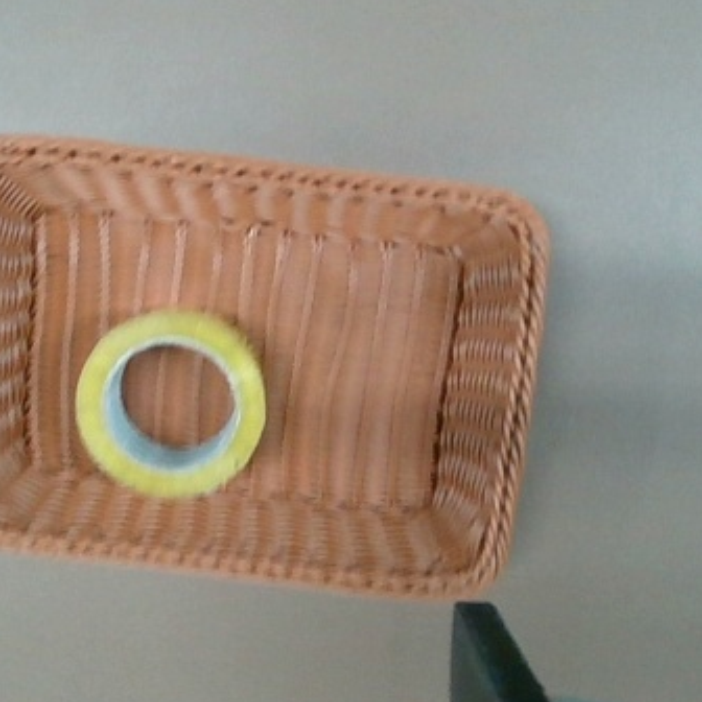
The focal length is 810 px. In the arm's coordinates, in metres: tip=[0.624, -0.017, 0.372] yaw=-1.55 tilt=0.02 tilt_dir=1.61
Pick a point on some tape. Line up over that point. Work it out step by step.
Tape: at (143, 464)
Going straight down, the gripper lands at: (261, 394)
Offset right in the picture ~ -0.072 m
Offset up in the picture ~ -0.042 m
Picture right, in the arm's axes = (cos(yaw), sin(yaw)) = (cos(-1.55), sin(-1.55)) = (0.021, -1.000)
Picture up, in the arm's axes = (-sin(yaw), cos(yaw)) = (1.000, 0.021)
Move = offset right * picture right + offset up * picture up = -0.072 * (0.021, -1.000) + (-0.042) * (1.000, 0.021) = (-0.044, 0.071) m
Target = tip + move = (0.624, -0.017) + (-0.044, 0.071) = (0.580, 0.054) m
Length of the move = sqrt((-0.044)**2 + 0.071**2) = 0.084 m
Lined up before the move (within 0.02 m)? 0.084 >= 0.02, so no
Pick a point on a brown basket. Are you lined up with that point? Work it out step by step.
Brown basket: at (383, 297)
Going straight down, the gripper lands at: (261, 394)
Offset right in the picture ~ 0.079 m
Offset up in the picture ~ 0.055 m
Picture right, in the arm's axes = (cos(yaw), sin(yaw)) = (cos(-1.55), sin(-1.55)) = (0.021, -1.000)
Picture up, in the arm's axes = (-sin(yaw), cos(yaw)) = (1.000, 0.021)
Move = offset right * picture right + offset up * picture up = 0.079 * (0.021, -1.000) + 0.055 * (1.000, 0.021) = (0.057, -0.078) m
Target = tip + move = (0.624, -0.017) + (0.057, -0.078) = (0.681, -0.095) m
Length of the move = sqrt(0.057**2 + (-0.078)**2) = 0.097 m
Lined up (within 0.02 m)? 0.097 >= 0.02, so no
